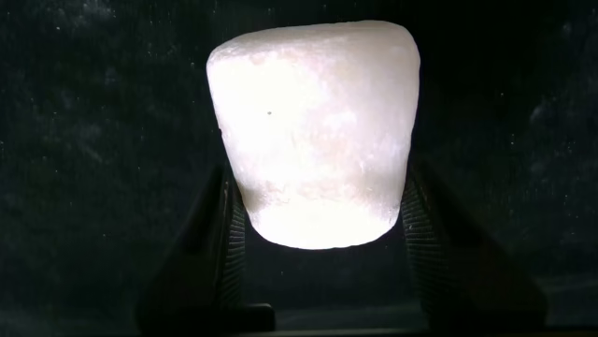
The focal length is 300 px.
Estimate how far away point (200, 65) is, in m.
0.10
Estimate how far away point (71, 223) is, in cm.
14.8
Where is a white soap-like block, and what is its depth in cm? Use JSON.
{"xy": [314, 84], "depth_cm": 8.3}
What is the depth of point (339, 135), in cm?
9.1
